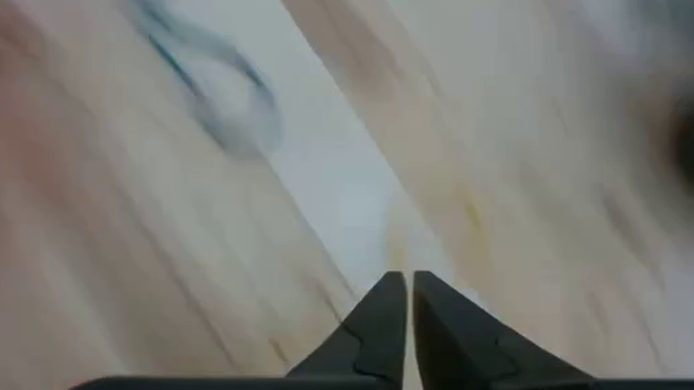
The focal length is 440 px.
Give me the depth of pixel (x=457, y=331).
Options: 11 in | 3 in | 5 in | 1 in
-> 3 in
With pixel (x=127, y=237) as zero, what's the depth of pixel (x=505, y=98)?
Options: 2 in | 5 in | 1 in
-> 1 in
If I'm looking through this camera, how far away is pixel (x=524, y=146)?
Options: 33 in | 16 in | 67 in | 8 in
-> 8 in
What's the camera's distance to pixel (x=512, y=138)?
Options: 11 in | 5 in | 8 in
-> 8 in
